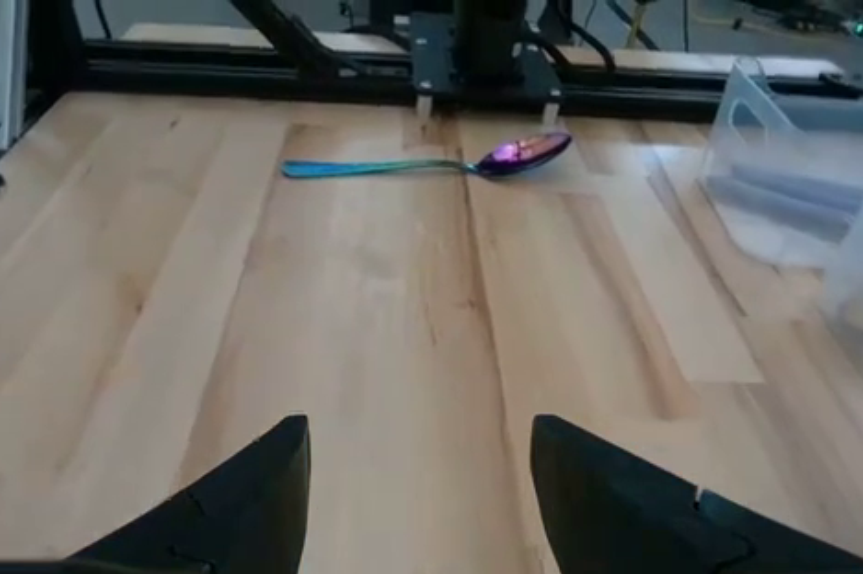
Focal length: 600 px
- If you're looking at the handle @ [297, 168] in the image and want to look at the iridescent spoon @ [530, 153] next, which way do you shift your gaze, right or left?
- Right
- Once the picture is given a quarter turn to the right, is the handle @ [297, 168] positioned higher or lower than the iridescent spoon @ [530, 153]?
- Higher
